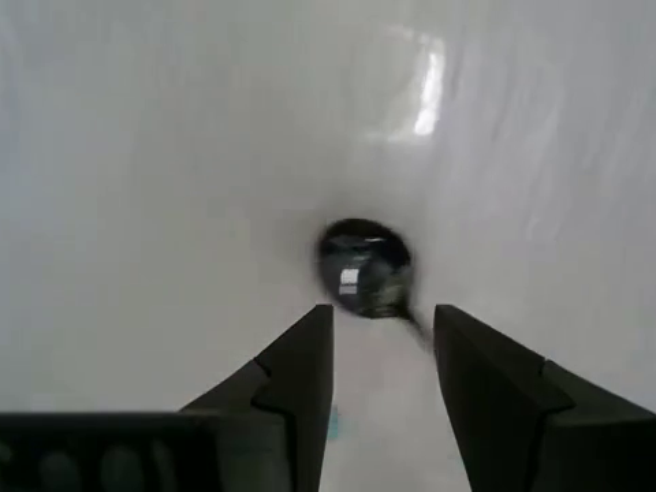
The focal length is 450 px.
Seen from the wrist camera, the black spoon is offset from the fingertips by 4 mm left.
